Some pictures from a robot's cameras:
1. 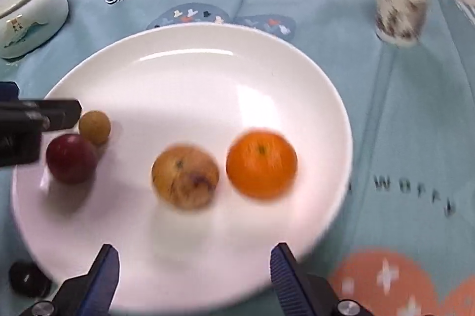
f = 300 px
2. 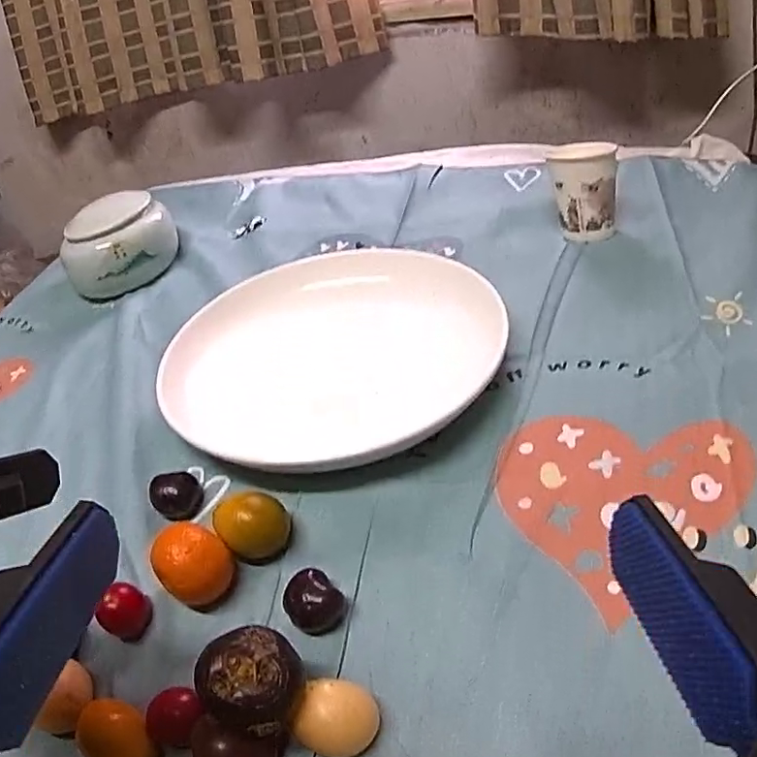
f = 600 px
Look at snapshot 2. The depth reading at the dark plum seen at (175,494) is thirteen inches.
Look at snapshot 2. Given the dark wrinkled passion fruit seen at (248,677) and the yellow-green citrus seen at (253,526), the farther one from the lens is the yellow-green citrus.
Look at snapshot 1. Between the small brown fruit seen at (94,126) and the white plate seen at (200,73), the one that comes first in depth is the small brown fruit.
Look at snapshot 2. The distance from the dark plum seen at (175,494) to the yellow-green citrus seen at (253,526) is three inches.
